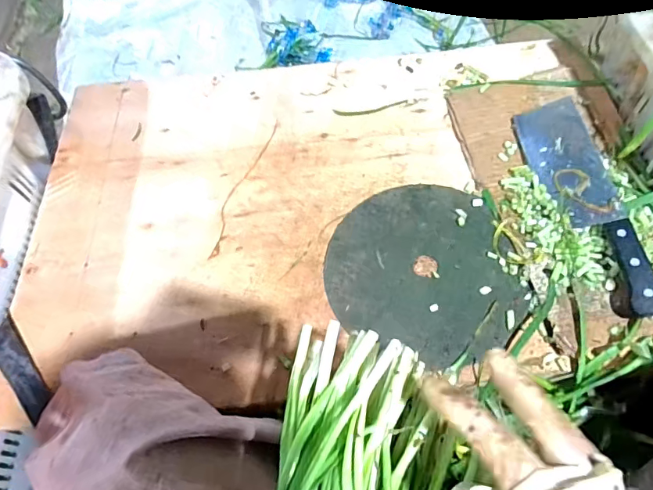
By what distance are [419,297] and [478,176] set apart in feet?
0.55

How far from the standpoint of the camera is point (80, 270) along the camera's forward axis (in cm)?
50.7

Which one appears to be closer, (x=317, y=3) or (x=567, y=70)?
(x=567, y=70)

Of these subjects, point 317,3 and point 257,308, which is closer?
point 257,308

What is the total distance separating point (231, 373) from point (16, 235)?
0.30 metres

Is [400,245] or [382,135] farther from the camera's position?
[382,135]

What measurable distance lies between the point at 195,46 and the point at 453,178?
2.488 feet

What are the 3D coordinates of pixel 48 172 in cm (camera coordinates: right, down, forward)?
(-34.5, -9.0, 57.2)

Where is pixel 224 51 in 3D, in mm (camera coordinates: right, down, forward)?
(-223, -426, 997)

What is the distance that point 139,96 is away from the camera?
2.044ft

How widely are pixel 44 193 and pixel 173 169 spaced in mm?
153

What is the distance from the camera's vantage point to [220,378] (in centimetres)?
43.7

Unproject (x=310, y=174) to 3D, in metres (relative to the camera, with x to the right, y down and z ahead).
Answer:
(-0.019, -0.086, 0.544)

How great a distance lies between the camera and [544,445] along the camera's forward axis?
210mm

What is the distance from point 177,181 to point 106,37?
70.3cm

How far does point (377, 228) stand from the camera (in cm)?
49.8

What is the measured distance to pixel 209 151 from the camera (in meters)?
0.57

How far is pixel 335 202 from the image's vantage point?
521mm

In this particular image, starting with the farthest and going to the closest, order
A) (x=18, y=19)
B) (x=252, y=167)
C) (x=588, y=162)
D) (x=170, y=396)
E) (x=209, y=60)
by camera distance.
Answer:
(x=18, y=19) > (x=209, y=60) > (x=252, y=167) > (x=588, y=162) > (x=170, y=396)

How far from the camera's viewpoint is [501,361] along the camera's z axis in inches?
9.45

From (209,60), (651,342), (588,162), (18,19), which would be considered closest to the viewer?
(651,342)

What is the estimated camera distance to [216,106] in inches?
23.96

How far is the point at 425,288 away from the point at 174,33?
2.976 feet
